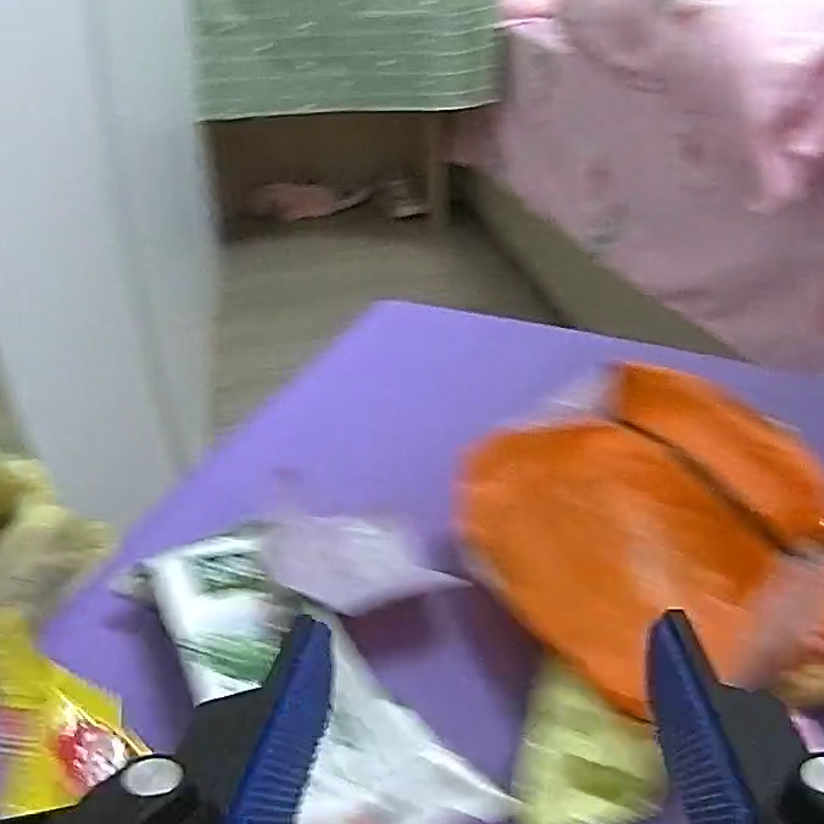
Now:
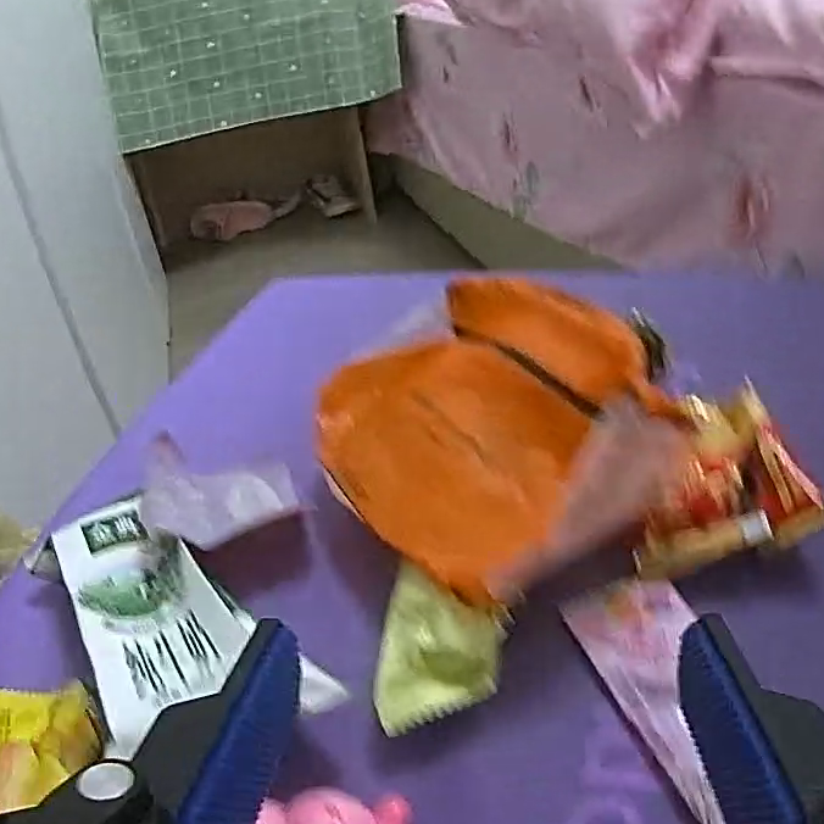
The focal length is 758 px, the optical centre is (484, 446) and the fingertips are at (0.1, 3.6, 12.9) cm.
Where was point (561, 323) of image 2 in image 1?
[737, 435]
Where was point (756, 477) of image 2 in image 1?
out of view
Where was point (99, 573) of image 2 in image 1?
[209, 619]
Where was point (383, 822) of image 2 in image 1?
out of view
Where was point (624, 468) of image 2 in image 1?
[785, 596]
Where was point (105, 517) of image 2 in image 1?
[212, 552]
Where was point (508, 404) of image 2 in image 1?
[673, 509]
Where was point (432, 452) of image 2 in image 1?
[592, 548]
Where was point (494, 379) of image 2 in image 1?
[658, 479]
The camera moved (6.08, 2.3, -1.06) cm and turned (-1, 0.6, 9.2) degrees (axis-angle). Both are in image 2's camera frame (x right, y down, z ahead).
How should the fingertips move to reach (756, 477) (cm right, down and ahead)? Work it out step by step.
Match in image 1: out of view, so can't triangulate
Estimated depth: about 25.7 cm
Right of the camera: about 9.6 cm
Down from the camera: about 1.1 cm
Offset = (right, down, depth) - fingertips = (9.6, 1.1, 25.7) - (0.1, 3.6, 12.9) = (9.5, -2.5, 12.8) cm
Between the fingers? no
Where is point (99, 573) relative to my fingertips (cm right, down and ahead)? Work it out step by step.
Match in image 1: (209, 619)
Lens distortion: too large to triangulate
Estimated depth: about 25.6 cm
Right of the camera: about -14.5 cm
Down from the camera: about 4.8 cm
Offset = (right, down, depth) - fingertips = (-14.5, 4.8, 25.6) - (0.1, 3.6, 12.9) = (-14.6, 1.2, 12.7) cm
Between the fingers? no
